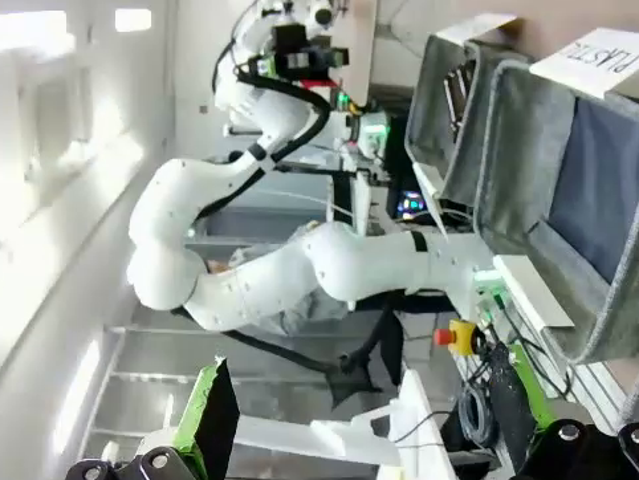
Depth estimate for pixel <112, 61>, please. Answer in feet.
=> 11.1 feet
depth from camera for pixel <169, 417>
Answer in feet.
=> 10.3 feet
am i right that pixel <58, 259> is further from camera than pixel <614, 52>
=> Yes
